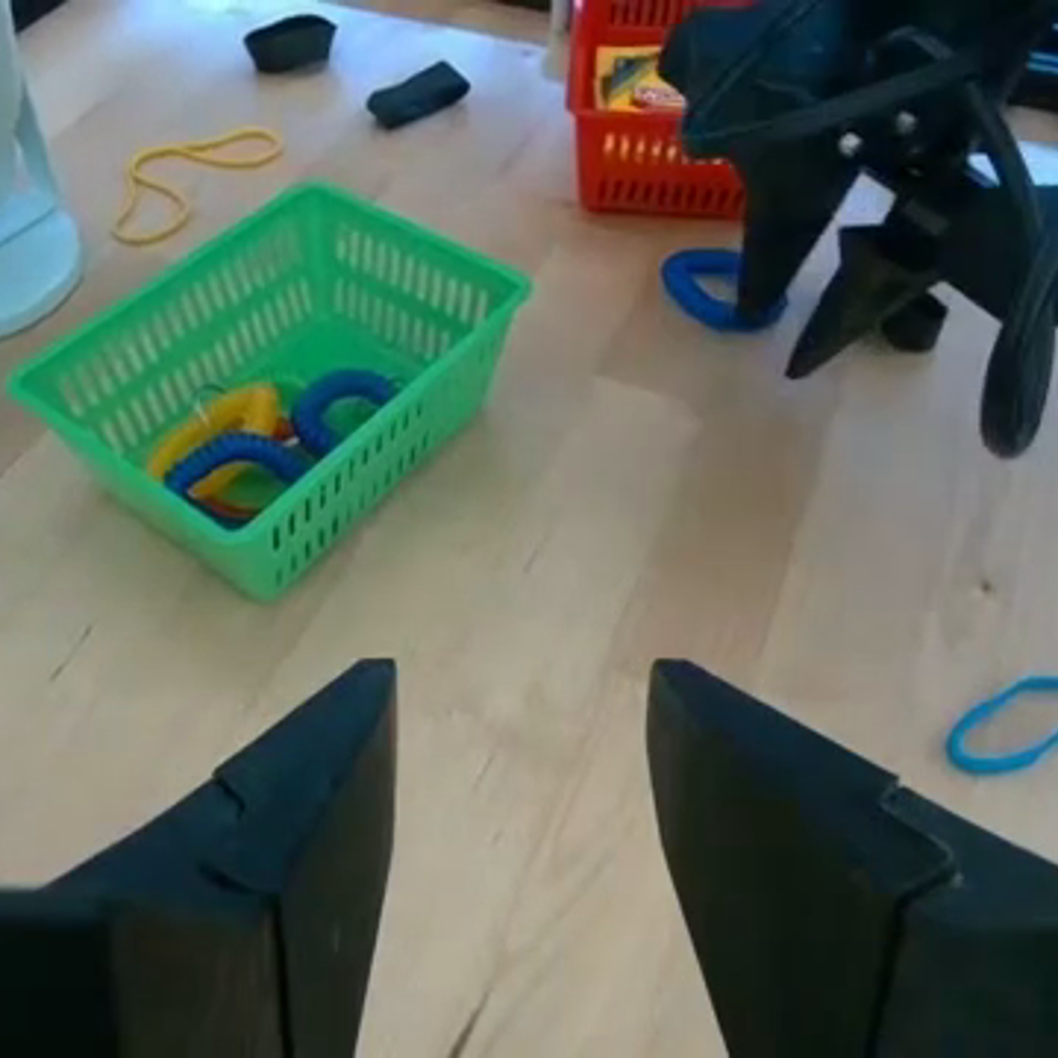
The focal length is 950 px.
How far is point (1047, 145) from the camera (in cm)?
50.0
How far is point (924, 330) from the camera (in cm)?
39.7
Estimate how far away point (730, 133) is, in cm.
29.3
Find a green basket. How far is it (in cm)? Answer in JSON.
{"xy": [327, 289], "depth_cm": 40.3}
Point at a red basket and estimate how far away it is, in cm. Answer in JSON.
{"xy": [642, 177], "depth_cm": 44.3}
